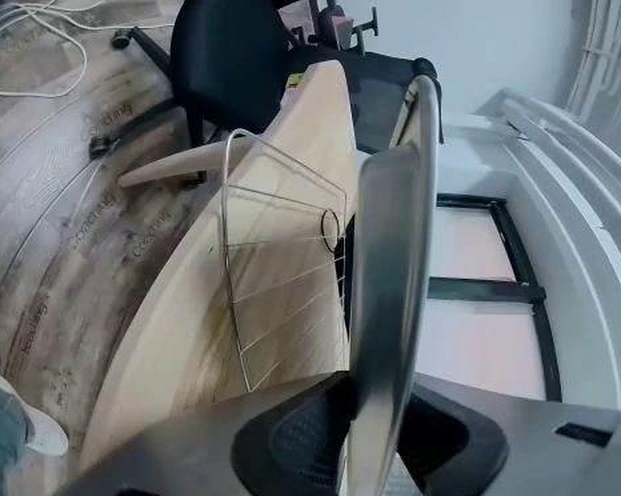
Query: Range to the tray at (391, 267)?
Result: 6.3 centimeters
Query: depth of the rack at (280, 267)
Result: 16.2 centimeters
Query: Is the spot at pixel (416, 292) out past 10 centimeters from the camera? (yes/no)
Result: No
Query: What distance is the spot at pixel (289, 163) from the camera at?
Result: 16.8 centimeters
Query: Determine whether the spot at pixel (473, 144) is positioned at a distance of less than 76 centimeters from the camera. (yes/no)
Result: No
